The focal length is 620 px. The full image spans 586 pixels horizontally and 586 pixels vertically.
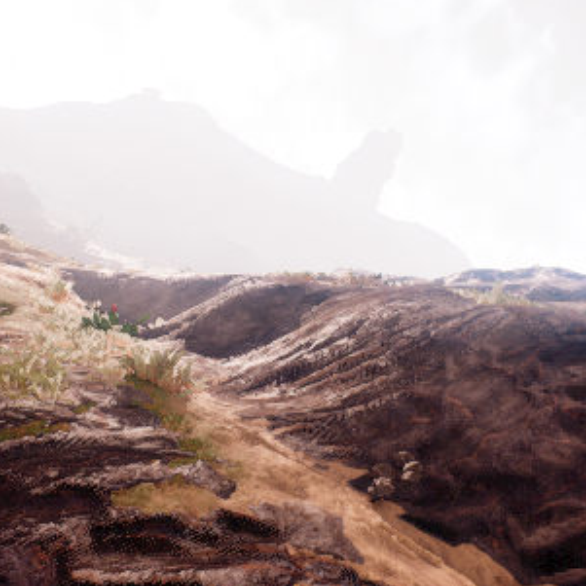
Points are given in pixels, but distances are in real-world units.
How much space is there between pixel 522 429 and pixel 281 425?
2060 millimetres

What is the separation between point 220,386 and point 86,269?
18.0 meters

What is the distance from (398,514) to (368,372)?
210 centimetres

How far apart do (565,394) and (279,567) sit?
3.79 metres

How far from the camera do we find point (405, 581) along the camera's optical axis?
3.22 meters

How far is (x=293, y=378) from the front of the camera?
7.38 m

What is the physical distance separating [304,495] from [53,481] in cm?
135

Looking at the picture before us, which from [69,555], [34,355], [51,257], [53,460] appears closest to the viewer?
[69,555]

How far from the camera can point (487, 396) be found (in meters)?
6.06

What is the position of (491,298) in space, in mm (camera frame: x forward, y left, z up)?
(8244, -2509, 4)

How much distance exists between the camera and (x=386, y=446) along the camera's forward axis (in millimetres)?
5585

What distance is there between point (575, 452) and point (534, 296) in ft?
80.2

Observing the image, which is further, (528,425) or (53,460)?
(528,425)

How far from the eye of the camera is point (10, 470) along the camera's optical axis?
336 centimetres

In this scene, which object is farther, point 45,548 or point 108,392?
point 108,392

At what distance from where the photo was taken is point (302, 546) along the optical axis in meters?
3.27

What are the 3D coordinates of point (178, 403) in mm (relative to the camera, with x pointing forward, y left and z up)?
(4656, 838, -751)

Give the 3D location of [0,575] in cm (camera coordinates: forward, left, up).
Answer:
(274, 120, -112)

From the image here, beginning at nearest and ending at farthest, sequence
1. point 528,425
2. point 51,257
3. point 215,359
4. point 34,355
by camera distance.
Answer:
point 34,355, point 528,425, point 215,359, point 51,257

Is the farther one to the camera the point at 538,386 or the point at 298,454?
the point at 538,386

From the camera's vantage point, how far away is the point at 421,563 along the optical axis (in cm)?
353

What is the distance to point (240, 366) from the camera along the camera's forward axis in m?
8.26

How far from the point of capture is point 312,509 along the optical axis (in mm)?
3591
